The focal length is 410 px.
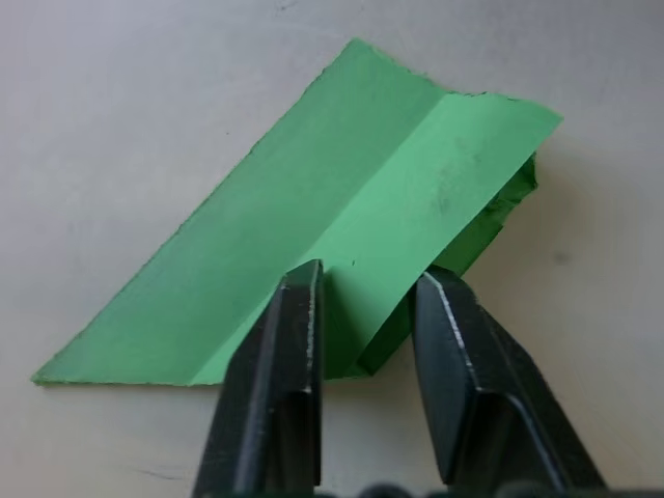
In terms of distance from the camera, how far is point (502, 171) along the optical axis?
9.2 cm

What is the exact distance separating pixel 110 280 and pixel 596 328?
5.09 inches

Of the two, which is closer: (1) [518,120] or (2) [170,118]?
(1) [518,120]

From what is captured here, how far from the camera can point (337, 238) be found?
0.361ft

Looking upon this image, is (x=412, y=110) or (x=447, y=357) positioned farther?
(x=412, y=110)

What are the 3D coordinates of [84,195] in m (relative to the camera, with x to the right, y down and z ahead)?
(-0.079, -0.017, 0.129)

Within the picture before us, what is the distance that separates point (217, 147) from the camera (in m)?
0.124

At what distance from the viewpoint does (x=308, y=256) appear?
0.112m

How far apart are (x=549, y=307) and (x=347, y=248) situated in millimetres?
51

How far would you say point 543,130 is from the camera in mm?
93

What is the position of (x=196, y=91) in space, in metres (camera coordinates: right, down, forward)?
(-0.044, -0.051, 0.132)

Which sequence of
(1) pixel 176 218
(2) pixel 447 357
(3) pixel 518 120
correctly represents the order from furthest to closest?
(1) pixel 176 218 → (3) pixel 518 120 → (2) pixel 447 357

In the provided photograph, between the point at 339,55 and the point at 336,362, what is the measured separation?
0.092 m

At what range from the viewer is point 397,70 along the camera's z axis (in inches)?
4.80

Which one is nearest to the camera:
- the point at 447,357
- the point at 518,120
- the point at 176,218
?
the point at 447,357

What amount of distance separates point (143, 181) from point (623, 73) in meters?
0.141

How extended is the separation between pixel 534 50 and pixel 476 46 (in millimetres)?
16

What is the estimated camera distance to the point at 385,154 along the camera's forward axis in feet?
0.385

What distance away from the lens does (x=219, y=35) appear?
13.7 cm

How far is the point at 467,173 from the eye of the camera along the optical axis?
97 mm

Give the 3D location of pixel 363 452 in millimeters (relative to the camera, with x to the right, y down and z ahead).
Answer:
(7, 44, 86)

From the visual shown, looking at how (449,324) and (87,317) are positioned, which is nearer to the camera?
(449,324)
